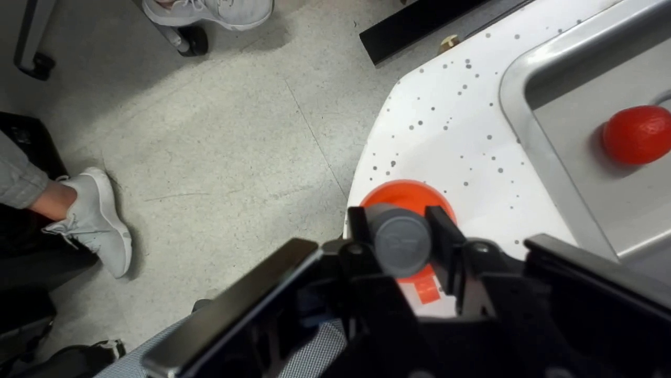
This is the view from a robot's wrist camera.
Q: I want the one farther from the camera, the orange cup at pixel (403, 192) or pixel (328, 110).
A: Pixel (328, 110)
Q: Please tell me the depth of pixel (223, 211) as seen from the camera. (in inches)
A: Around 33 in
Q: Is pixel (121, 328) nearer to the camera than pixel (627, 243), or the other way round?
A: Pixel (627, 243)
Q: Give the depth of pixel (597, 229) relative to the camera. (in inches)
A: Around 9 in
